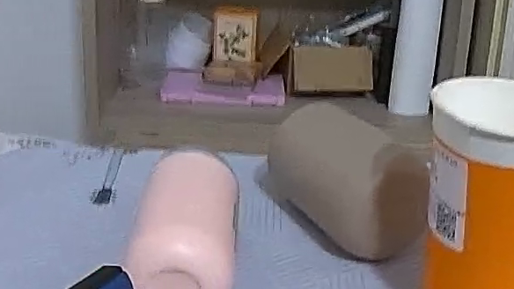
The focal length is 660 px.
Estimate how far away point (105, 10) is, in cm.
80.3
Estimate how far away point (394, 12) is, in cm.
94.3
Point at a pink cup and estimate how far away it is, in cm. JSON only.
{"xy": [188, 250], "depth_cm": 31.9}
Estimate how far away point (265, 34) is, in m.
1.050
